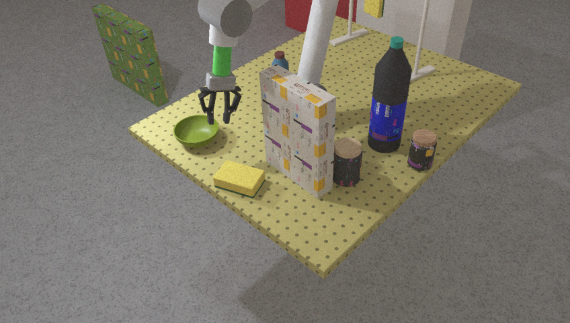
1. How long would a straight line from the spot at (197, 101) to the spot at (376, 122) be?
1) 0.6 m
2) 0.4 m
1
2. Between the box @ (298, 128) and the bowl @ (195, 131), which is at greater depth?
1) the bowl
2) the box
1
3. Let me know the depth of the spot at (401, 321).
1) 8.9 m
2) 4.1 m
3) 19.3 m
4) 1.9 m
4
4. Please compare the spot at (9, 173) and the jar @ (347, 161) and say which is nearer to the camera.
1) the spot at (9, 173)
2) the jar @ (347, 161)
2
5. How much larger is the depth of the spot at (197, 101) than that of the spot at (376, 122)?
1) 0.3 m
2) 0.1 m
1
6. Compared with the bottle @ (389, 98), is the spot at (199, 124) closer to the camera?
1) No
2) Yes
1
